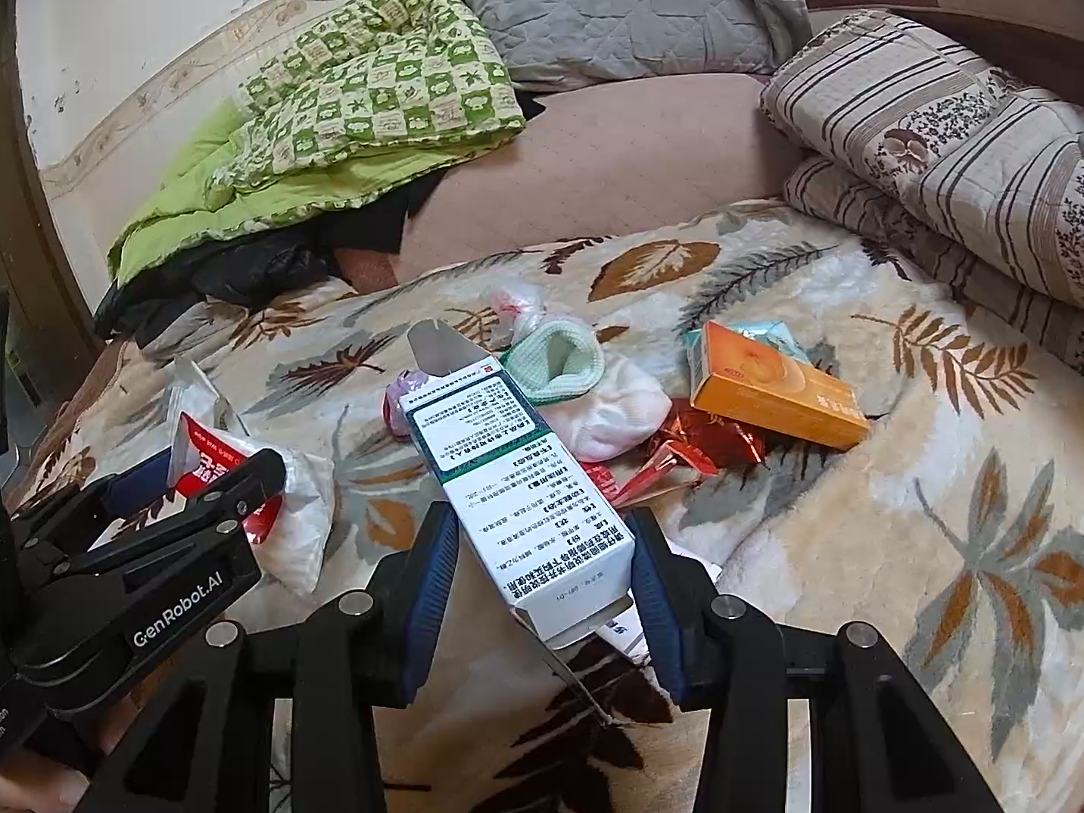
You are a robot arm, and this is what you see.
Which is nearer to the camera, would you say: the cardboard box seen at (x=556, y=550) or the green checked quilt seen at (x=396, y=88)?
The cardboard box is the nearer one.
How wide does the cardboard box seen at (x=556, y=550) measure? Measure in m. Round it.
Around 0.03 m, I'd say.
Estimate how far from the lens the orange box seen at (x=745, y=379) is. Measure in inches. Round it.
Close to 8 in.
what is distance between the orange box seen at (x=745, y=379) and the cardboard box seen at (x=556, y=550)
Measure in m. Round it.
Around 0.15 m, point to point.
